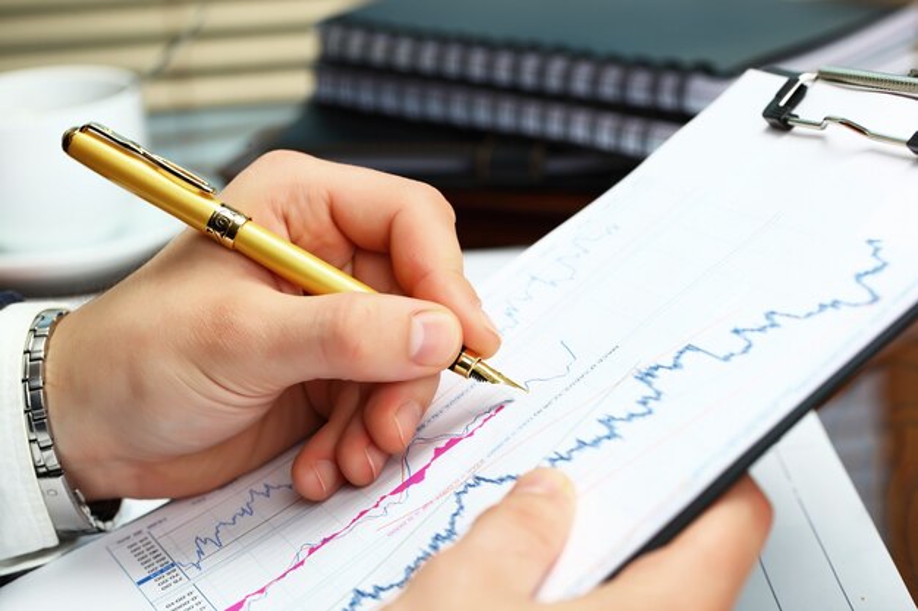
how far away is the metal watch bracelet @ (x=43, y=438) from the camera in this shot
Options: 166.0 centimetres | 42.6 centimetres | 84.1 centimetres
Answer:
42.6 centimetres
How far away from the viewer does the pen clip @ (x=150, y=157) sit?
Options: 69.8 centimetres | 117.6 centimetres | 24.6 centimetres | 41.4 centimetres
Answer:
41.4 centimetres
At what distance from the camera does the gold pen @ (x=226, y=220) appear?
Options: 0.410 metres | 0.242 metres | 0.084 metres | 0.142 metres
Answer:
0.410 metres
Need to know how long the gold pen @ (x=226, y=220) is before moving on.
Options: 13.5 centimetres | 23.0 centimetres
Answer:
13.5 centimetres
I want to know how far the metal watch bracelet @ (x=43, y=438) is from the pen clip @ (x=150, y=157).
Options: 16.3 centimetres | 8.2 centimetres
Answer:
8.2 centimetres
